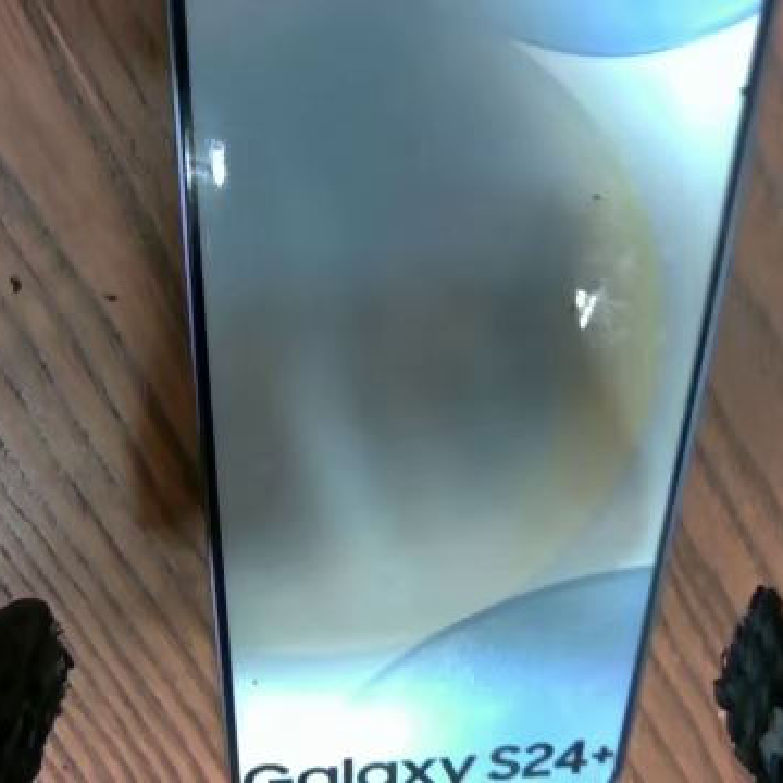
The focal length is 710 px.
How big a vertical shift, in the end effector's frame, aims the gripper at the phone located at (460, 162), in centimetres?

up: 5.9cm

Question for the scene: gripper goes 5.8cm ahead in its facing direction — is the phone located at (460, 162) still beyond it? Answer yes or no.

no

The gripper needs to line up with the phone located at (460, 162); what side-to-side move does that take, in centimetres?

right: 0.8cm

